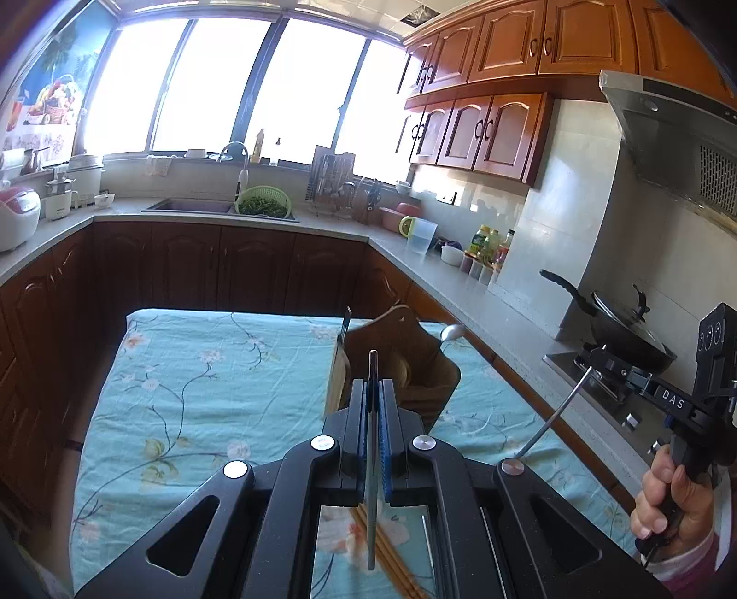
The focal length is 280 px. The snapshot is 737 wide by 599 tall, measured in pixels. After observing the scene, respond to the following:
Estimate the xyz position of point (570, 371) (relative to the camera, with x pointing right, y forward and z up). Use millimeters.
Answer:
(498, 578, -141)

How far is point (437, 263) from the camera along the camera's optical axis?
124.5 centimetres

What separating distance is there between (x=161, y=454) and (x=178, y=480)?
0.142ft

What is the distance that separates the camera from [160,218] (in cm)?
92.4

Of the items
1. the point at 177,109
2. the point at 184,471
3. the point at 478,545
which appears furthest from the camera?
the point at 177,109

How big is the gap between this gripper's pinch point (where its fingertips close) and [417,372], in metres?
0.250

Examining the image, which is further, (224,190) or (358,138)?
(358,138)

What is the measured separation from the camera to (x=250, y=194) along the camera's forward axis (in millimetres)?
1332

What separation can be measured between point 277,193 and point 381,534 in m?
1.570

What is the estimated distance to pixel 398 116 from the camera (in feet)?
5.449

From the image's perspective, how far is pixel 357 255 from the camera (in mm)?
1401

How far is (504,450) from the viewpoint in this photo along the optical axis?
0.396 meters

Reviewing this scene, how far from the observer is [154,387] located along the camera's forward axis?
314 millimetres

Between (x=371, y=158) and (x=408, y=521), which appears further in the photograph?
(x=371, y=158)

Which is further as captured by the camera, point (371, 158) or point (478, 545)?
point (371, 158)

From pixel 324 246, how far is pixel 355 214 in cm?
48.5

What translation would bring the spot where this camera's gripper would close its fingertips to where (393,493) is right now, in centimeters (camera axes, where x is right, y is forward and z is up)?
(0.5, -7.1, -0.9)

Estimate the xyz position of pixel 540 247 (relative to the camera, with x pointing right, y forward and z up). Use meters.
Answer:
(0.595, 0.863, 0.241)

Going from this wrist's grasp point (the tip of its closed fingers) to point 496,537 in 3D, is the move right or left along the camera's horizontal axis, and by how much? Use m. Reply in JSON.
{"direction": "right", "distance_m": 0.029}

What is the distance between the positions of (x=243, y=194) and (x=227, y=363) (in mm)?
1248

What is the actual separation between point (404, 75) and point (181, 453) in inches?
84.77

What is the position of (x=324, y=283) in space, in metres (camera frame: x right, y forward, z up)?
(-0.244, 1.410, 0.163)

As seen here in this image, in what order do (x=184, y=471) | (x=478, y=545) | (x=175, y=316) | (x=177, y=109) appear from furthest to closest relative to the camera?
(x=177, y=109) → (x=175, y=316) → (x=184, y=471) → (x=478, y=545)

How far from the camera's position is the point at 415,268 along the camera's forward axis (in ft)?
3.452

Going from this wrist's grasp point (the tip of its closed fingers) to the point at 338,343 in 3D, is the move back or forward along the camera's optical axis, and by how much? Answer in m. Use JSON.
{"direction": "forward", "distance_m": 0.194}

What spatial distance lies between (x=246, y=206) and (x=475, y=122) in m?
1.217

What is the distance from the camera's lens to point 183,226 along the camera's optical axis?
3.263 feet
